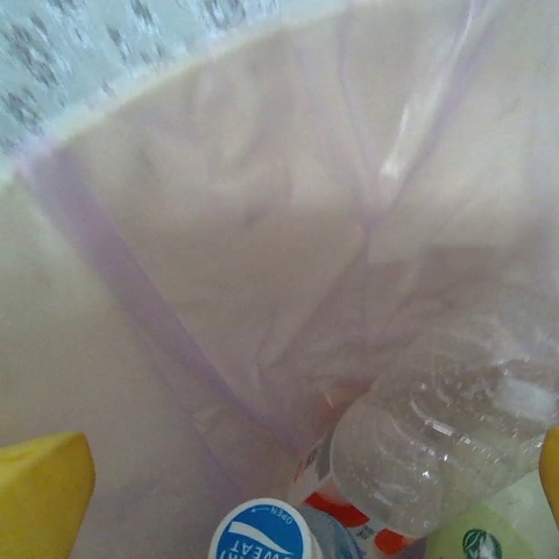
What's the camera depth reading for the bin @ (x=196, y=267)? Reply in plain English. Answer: In camera coordinates, the bin @ (x=196, y=267) has a depth of 12.0 centimeters.
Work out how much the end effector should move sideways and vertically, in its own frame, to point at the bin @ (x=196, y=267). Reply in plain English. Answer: Aligning the claw with the bin @ (x=196, y=267) in the tool frame takes 3.2 centimeters left and 2.4 centimeters up.
